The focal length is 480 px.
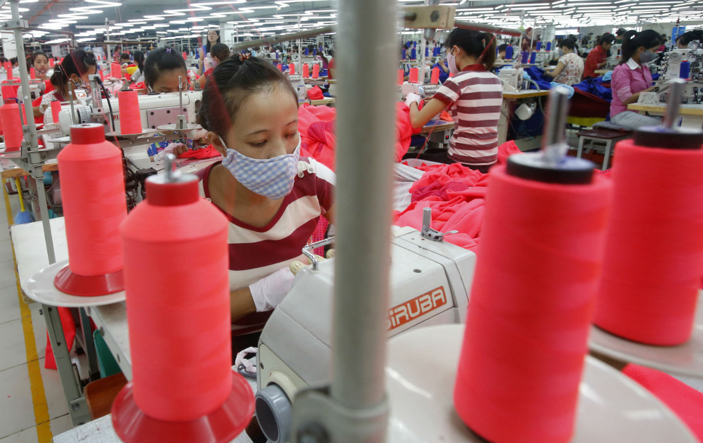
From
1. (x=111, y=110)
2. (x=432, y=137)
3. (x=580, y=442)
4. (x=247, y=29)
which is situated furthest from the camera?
(x=247, y=29)

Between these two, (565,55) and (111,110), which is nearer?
(111,110)

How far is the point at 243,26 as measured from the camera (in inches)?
345

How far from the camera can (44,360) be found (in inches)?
98.9

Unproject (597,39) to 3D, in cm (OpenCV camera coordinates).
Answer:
(697, -516, 1366)

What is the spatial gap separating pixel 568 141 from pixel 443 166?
106 inches

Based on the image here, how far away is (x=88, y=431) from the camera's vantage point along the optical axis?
94 centimetres

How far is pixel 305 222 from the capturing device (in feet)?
5.35

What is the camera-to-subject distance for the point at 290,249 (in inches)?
61.0

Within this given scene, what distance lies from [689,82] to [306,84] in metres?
4.48

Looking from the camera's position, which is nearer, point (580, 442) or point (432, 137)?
point (580, 442)

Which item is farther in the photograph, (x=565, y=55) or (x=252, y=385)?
(x=565, y=55)

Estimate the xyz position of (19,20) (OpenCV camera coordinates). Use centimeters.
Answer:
(-130, -78, 189)

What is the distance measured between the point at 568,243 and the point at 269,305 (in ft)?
3.57

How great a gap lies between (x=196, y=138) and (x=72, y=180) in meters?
2.12

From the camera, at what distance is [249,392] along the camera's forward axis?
0.60 m

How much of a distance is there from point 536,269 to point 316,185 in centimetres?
129

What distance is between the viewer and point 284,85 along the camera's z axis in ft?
4.63

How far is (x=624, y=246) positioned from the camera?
531mm

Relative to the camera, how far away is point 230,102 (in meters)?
1.35

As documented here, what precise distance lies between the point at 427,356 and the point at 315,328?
292 mm

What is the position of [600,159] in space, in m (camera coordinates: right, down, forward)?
(2.77, -0.68, 5.37)

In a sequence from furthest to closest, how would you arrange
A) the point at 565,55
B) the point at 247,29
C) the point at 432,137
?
the point at 247,29, the point at 565,55, the point at 432,137
